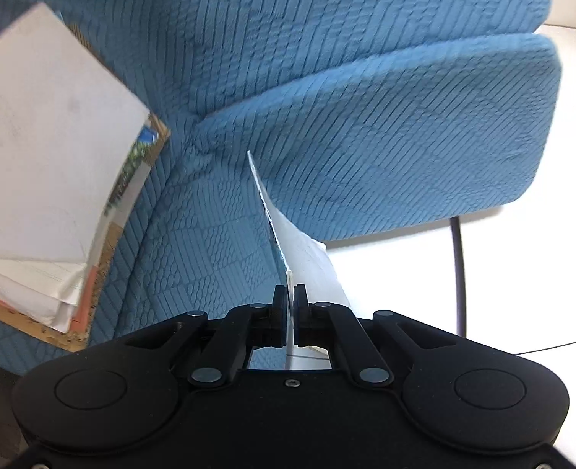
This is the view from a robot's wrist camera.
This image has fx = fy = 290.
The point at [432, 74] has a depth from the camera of 0.263 meters.
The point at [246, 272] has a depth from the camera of 0.470 meters.
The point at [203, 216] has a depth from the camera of 0.391 meters.
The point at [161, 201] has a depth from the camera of 0.326 meters.
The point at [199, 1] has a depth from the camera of 0.237 meters.
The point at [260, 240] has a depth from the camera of 0.508 meters.
